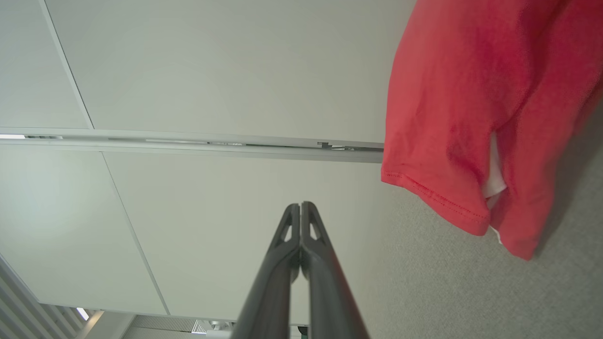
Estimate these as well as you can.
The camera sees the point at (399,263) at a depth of 34.8 cm.
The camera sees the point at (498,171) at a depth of 16.6 cm.
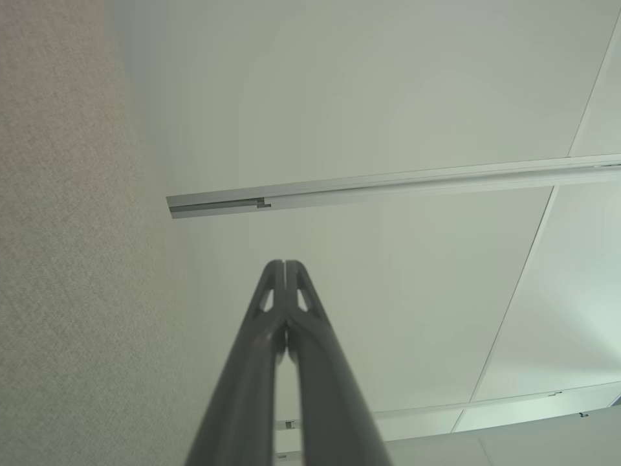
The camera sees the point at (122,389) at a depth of 24.0 cm.
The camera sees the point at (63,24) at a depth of 21.9 cm.
